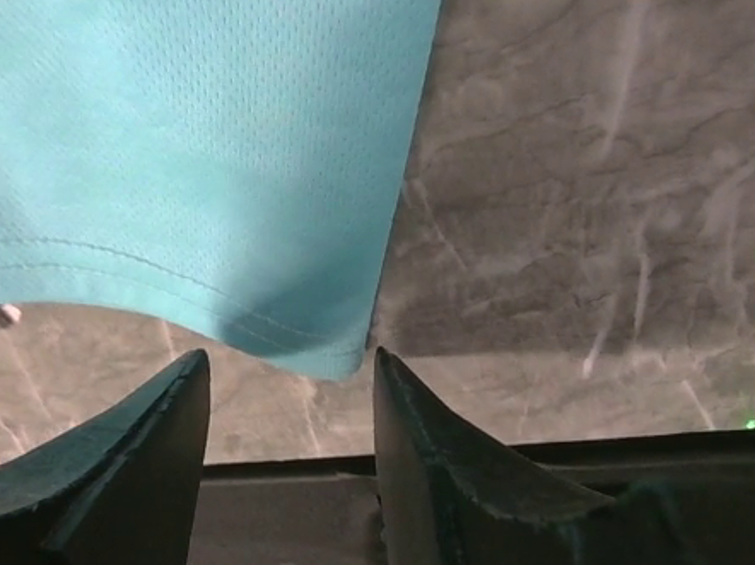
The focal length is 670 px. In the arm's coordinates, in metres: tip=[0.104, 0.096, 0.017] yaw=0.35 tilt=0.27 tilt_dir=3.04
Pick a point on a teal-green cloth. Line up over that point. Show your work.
Teal-green cloth: pixel (134, 94)
Where the gripper would land: (300, 338)
Offset right in the picture ≈ -0.030 m
Offset up in the picture ≈ 0.058 m
Picture right, in the arm's axes = (cos(yaw), sin(yaw)) = (cos(0.35), sin(0.35)) = (0.939, 0.343)
Picture up, in the arm's axes = (-sin(yaw), cos(yaw)) = (-0.343, 0.939)
Move = offset right · picture right + offset up · picture up = -0.030 · (0.939, 0.343) + 0.058 · (-0.343, 0.939) = (-0.048, 0.044) m
Target = tip + move = (0.104, 0.096) + (-0.048, 0.044) = (0.056, 0.140) m
Length of the move = √((-0.048)² + 0.044²) = 0.065 m
Lined up to begin with (within 0.02 m)? 0.065 ≥ 0.02, so no
